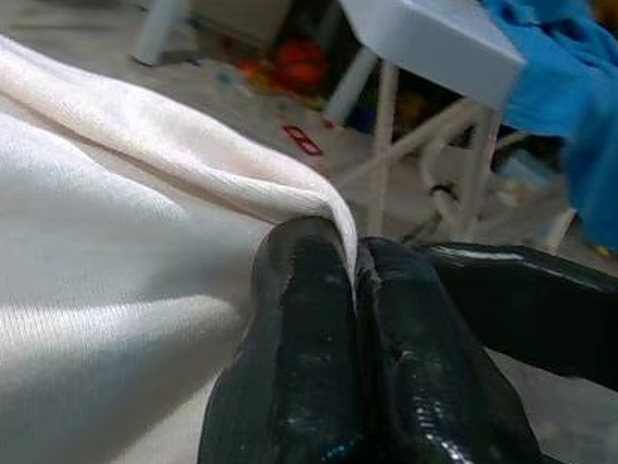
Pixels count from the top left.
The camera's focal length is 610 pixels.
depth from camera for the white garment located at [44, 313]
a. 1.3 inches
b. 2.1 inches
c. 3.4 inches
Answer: c
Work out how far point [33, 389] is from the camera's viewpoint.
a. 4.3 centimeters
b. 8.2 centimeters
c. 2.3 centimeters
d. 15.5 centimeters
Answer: b
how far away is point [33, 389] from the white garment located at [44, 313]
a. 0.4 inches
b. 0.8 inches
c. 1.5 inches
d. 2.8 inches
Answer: a
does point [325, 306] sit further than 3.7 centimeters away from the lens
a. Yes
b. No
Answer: a
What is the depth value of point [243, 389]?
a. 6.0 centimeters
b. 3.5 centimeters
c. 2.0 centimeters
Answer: a
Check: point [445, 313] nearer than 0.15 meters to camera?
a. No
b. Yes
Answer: b
